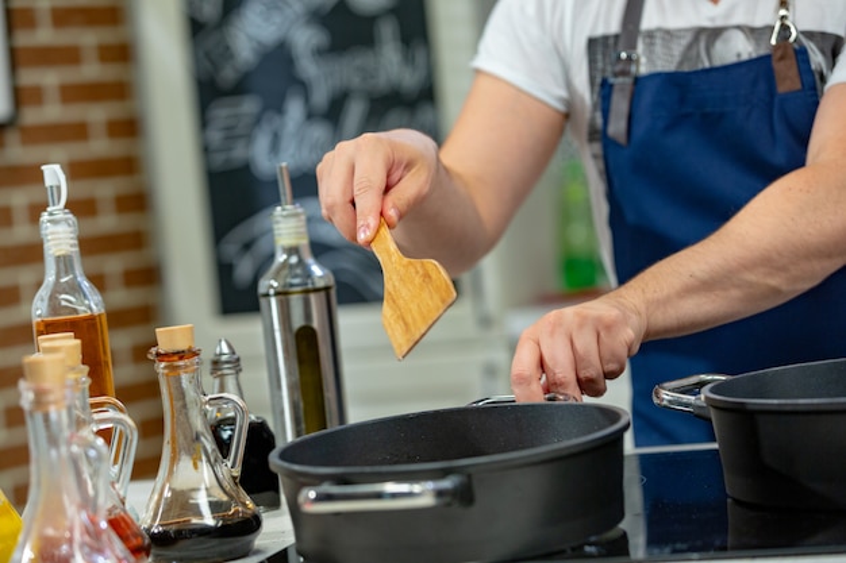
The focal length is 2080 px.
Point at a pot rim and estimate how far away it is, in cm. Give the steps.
Location: (460, 462)
Endpoints: (270, 465), (630, 424)
Span in pixels = √((630 - 270)² + (465 - 424)²) = 362 px
Actual span ≈ 28.0 cm
Depth = focal length · actual span / span in pixels = 2080 · 28.0 / 362 = 160.9 cm
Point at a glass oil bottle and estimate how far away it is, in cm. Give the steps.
Location: (299, 328)
Endpoints: (283, 164), (310, 431)
Span in pixels = √((310 - 283)² + (431 - 164)²) = 268 px
Actual span ≈ 27.7 cm
Depth = focal length · actual span / span in pixels = 2080 · 27.7 / 268 = 215.0 cm
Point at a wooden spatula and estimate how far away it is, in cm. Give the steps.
Location: (410, 293)
Endpoints: (383, 220), (419, 340)
Span in pixels = √((419 - 383)² + (340 - 220)²) = 125 px
Actual span ≈ 11.1 cm
Depth = focal length · actual span / span in pixels = 2080 · 11.1 / 125 = 184.7 cm
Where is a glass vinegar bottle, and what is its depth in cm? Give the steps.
Location: (70, 289)
Endpoints: (43, 168), (97, 394)
Span in pixels = √((97 - 43)² + (394 - 168)²) = 232 px
Actual span ≈ 22.0 cm
Depth = focal length · actual span / span in pixels = 2080 · 22.0 / 232 = 197.2 cm
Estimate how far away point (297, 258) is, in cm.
214.8
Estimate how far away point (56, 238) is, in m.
1.949
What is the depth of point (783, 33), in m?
2.370
